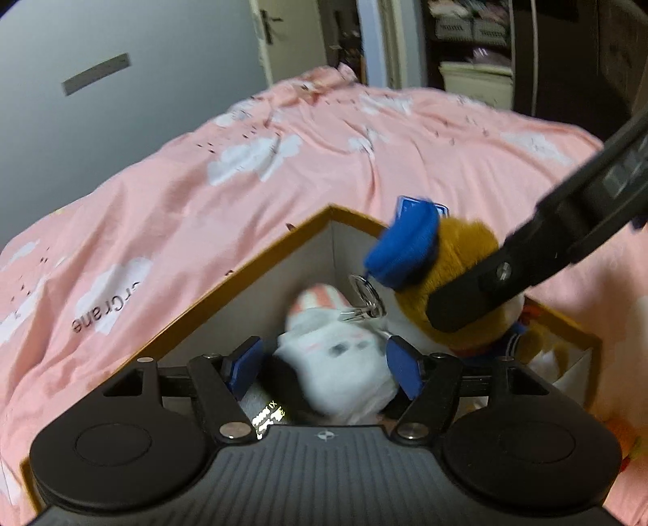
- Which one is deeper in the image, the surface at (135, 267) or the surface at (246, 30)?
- The surface at (246, 30)
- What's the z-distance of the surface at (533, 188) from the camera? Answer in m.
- ~0.250 m
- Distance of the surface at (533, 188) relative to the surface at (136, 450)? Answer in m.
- ~0.348 m
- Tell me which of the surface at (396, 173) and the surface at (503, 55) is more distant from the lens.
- The surface at (503, 55)
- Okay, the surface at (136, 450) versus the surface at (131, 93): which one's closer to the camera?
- The surface at (136, 450)
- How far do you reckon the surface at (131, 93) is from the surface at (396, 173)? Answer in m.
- ~1.746 m
